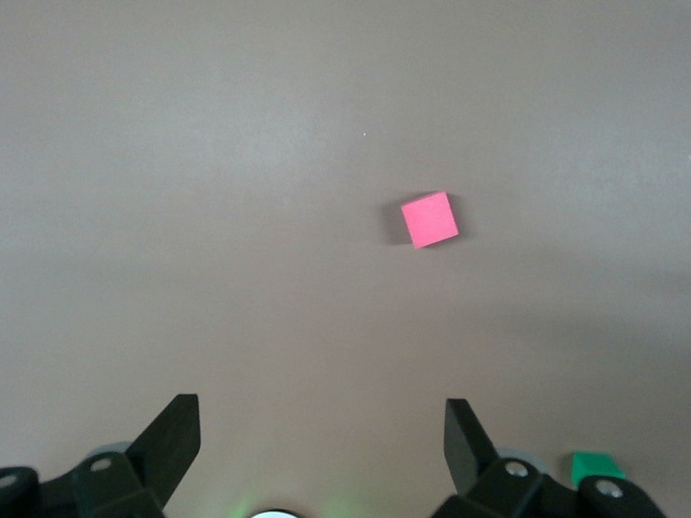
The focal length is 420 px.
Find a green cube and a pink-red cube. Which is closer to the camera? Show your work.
Green cube: at (588, 463), depth ≈ 61.5 cm
Pink-red cube: at (428, 215), depth ≈ 54.5 cm
Comparison: 54.5 < 61.5
Closer: pink-red cube
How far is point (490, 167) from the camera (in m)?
0.579
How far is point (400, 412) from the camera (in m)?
0.656
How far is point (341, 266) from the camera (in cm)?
62.6
